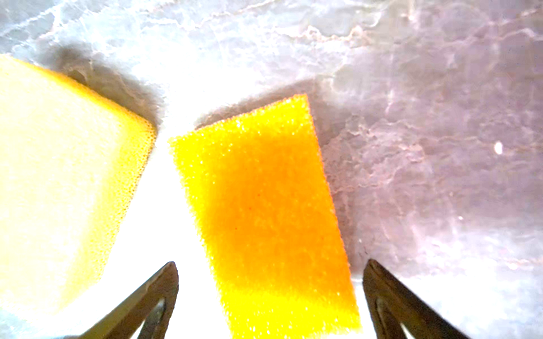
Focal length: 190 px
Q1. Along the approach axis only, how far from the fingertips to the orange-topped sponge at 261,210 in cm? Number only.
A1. 1.5

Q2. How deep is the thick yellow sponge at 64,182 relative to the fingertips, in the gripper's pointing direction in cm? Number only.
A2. 1.4

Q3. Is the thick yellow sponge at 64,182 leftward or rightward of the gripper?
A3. left

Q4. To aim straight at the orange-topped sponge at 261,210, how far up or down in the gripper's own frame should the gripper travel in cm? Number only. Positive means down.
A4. -2.5

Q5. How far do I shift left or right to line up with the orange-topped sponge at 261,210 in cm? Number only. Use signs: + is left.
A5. 0.4

